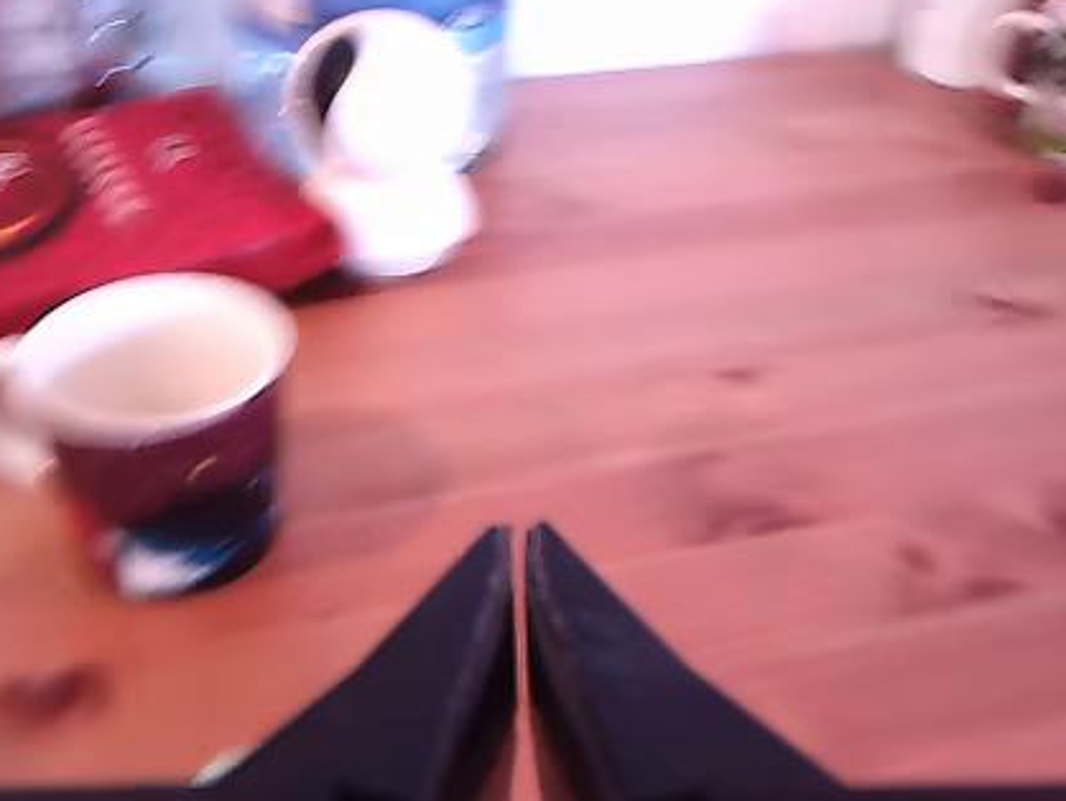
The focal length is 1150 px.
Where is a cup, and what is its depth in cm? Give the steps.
Position in the image: (141, 391)
Edge pixels: (52, 312), (277, 516)
Apparent span = sqrt((277 - 52)**2 + (516 - 312)**2) = 304 px
Real span ~ 10.0 cm
Distance from the camera = focal length * real span / apparent span = 1150 * 10.0 / 304 = 37.8 cm
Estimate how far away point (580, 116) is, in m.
0.712
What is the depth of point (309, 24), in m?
0.566
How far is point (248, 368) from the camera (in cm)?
38.1
